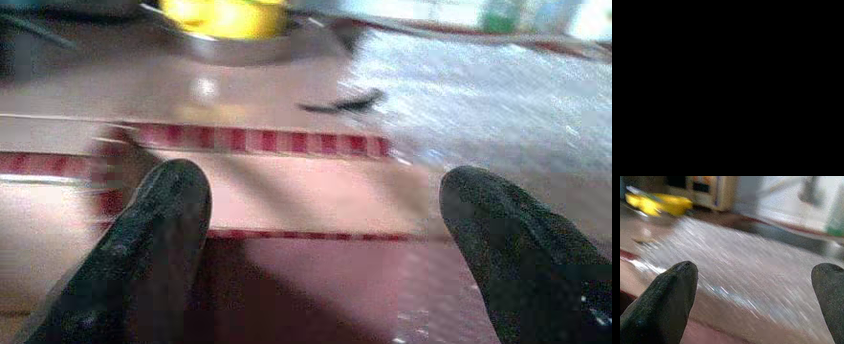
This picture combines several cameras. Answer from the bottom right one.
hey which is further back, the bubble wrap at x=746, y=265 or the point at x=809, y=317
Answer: The bubble wrap at x=746, y=265
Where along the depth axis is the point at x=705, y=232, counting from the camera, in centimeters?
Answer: 34.8 cm
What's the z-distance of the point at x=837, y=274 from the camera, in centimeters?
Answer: 8.0 cm
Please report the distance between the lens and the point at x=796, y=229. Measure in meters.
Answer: 0.641 m
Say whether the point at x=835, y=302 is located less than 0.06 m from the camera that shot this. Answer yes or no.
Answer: No
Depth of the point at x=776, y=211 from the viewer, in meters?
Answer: 0.713 m
